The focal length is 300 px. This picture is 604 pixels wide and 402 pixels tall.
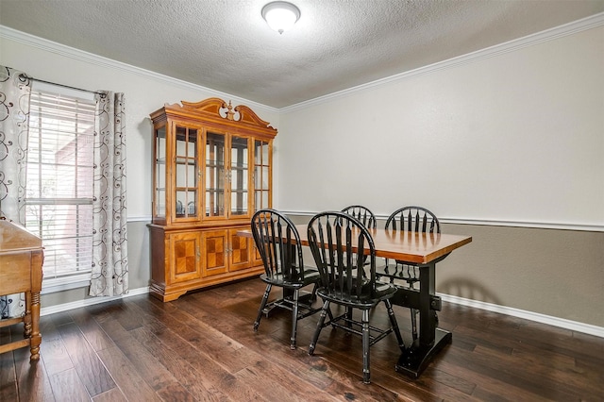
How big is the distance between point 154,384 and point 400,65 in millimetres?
3397

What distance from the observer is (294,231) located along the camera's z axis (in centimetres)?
206

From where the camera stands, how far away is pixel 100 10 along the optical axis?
87.2 inches

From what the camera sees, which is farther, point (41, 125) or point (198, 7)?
point (41, 125)

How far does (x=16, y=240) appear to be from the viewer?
185cm

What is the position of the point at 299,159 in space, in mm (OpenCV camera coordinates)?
(-35, -604, 4422)

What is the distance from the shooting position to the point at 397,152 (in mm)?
3410

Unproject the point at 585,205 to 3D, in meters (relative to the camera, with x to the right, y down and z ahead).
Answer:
(2.24, 0.03, 2.37)

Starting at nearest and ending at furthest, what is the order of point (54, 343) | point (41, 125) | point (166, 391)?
point (166, 391)
point (54, 343)
point (41, 125)

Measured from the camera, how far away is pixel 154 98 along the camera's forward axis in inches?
132

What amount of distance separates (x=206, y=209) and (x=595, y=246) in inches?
139

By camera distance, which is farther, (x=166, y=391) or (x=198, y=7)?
(x=198, y=7)

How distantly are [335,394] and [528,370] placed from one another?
120 cm

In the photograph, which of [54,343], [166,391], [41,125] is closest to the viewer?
[166,391]

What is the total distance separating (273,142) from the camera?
445cm

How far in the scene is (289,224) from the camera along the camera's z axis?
2092mm

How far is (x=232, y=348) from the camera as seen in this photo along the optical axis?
81.5 inches

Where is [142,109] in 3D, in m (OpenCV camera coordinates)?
(-1.72, -0.99, 3.26)

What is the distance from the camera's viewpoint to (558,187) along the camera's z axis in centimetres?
247

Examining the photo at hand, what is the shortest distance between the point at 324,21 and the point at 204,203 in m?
2.17

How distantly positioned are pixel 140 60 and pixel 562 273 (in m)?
4.29

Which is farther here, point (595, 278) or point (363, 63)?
point (363, 63)

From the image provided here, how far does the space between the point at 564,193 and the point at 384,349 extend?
1.94 m
